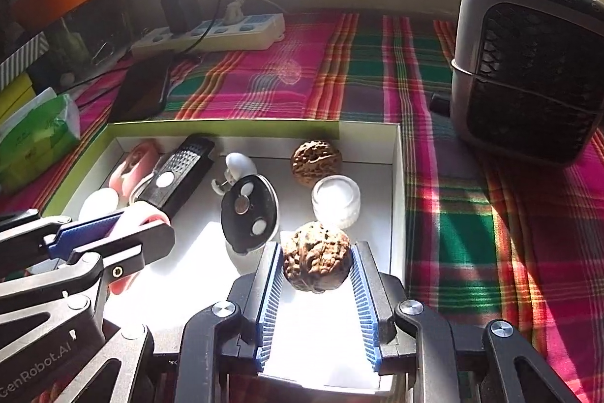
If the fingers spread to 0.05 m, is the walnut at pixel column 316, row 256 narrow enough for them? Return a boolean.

true

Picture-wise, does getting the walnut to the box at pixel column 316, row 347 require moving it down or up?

down

